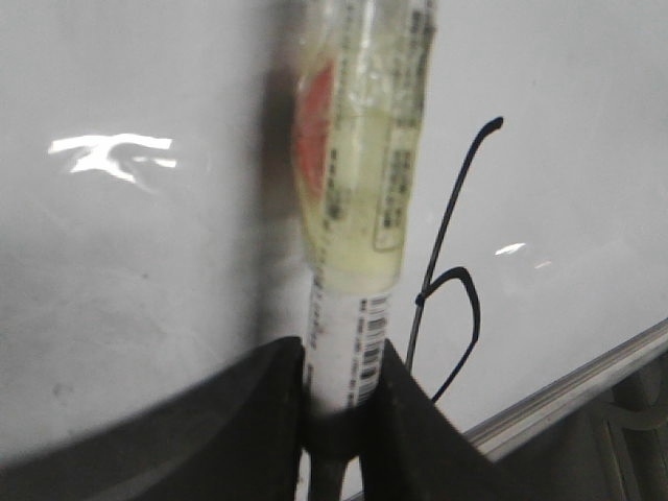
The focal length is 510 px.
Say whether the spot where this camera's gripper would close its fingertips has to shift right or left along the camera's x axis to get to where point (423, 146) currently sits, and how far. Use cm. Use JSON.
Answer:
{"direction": "right", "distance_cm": 2.6}

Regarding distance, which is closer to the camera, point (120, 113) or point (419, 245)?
point (120, 113)

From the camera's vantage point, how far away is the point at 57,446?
109 mm

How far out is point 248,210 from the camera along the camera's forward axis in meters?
0.123

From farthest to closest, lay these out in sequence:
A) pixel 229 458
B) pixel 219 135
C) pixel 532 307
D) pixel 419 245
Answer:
1. pixel 532 307
2. pixel 419 245
3. pixel 219 135
4. pixel 229 458

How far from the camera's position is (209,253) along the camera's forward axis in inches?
4.71

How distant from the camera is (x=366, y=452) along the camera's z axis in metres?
0.096

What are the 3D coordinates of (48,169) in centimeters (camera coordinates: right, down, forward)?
(-5.3, -1.1, 9.6)

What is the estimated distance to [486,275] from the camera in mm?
184

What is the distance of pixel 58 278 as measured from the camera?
10.2cm

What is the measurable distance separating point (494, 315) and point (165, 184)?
0.134m

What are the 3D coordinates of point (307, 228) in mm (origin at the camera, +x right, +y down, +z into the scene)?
(-5, 0, 92)

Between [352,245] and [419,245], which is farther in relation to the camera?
[419,245]

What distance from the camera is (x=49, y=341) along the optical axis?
0.105 metres

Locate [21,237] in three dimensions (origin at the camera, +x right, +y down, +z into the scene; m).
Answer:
(-0.058, 0.001, 0.096)

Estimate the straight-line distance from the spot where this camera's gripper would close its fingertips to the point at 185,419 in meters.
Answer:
0.040

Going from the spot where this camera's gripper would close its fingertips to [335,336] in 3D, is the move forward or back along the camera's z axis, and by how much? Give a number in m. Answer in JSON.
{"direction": "back", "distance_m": 0.024}

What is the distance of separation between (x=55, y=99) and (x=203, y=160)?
30mm

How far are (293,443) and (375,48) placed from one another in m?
0.062

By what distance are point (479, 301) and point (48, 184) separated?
14.2 cm

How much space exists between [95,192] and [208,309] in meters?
0.038

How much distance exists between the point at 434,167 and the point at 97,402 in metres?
0.107

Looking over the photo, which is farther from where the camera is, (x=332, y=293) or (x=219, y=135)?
(x=219, y=135)

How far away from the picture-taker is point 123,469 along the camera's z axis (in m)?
0.118

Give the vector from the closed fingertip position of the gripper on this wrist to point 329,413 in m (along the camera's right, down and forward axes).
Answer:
(-0.001, -0.001, -0.026)

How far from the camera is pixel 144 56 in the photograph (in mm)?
99

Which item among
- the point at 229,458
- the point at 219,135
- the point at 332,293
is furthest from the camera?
the point at 219,135
